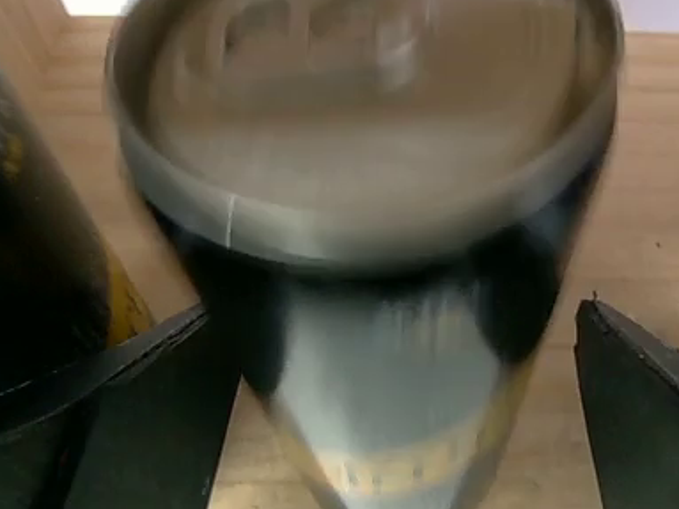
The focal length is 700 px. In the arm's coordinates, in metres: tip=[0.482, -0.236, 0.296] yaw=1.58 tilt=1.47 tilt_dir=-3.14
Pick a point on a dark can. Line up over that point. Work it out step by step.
Dark can: at (362, 87)
Spot straight below the gripper: (409, 312)
Gap right in the picture ≈ -0.010 m
Gap up in the picture ≈ -0.016 m (measured parallel to the ground, though from here the point appears above the landing spot)
Picture right, in the arm's axes = (cos(yaw), sin(yaw)) = (cos(1.58), sin(1.58)) = (-0.009, 1.000)
Picture up, in the arm's axes = (-sin(yaw), cos(yaw)) = (-1.000, -0.009)
Move = gap right · picture right + gap up · picture up = -0.010 · (-0.009, 1.000) + (-0.016) · (-1.000, -0.009) = (0.016, -0.010) m
New position = tip + move = (0.482, -0.236) + (0.016, -0.010) = (0.498, -0.246) m
Length of the move = √(0.016² + (-0.010)²) = 0.019 m
Lined up before moving (within 0.02 m)? 0.019 < 0.02, so yes
